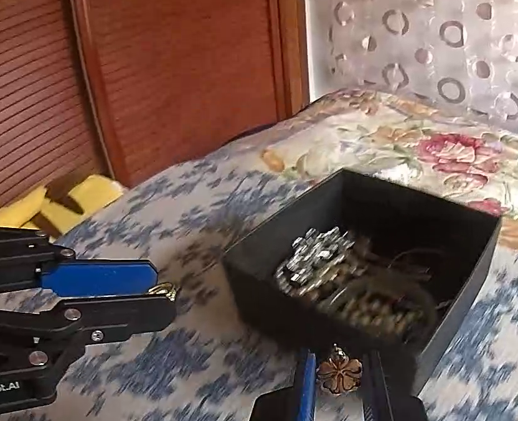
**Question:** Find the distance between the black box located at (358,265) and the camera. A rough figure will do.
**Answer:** 252 mm

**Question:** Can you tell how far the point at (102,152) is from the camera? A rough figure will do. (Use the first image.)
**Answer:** 947 mm

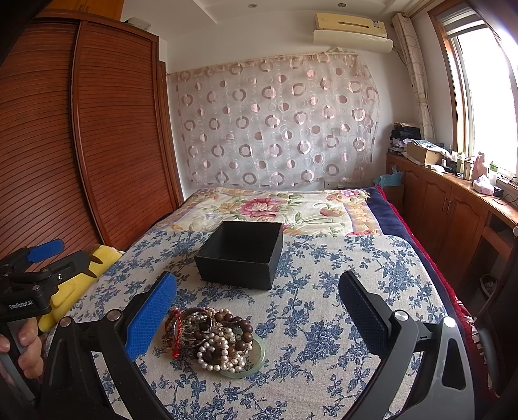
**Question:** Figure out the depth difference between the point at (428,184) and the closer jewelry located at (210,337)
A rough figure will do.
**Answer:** 932 mm

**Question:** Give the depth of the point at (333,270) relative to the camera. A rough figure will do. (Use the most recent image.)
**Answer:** 323 mm

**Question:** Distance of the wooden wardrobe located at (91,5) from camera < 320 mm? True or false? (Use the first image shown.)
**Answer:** false

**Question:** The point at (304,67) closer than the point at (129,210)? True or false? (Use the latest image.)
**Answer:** false

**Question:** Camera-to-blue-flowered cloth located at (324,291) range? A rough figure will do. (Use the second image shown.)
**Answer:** 283 mm

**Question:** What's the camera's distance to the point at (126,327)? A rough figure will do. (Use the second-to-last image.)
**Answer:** 147 mm

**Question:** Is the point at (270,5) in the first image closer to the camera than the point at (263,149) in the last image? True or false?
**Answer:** true

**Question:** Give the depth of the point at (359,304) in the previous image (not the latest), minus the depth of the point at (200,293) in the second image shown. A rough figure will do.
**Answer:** -77 mm

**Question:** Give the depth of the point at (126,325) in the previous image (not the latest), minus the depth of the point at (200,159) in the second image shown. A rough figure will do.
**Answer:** -2117 mm

